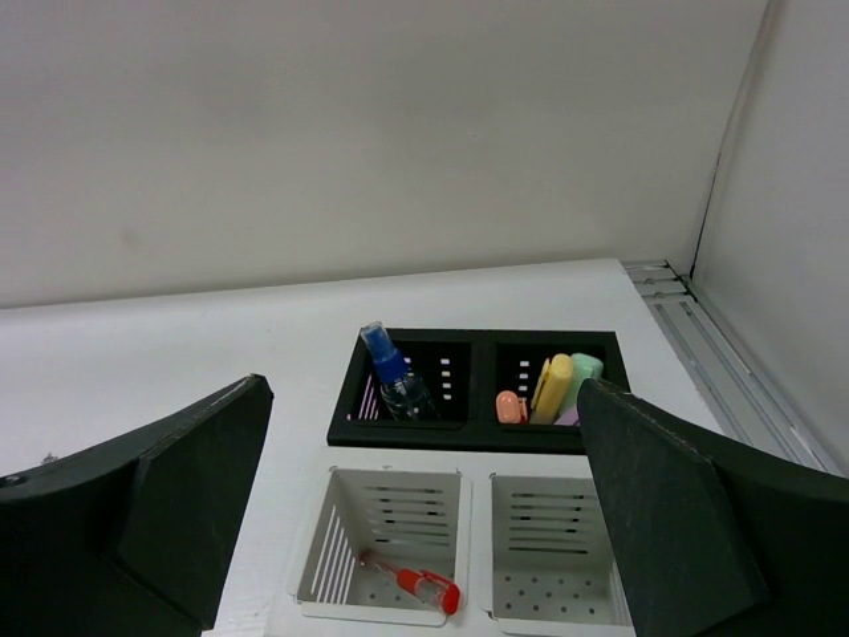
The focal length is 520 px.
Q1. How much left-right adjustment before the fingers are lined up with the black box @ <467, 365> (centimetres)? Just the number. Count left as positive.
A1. -3.4

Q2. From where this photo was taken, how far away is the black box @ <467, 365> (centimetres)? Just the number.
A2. 38.2

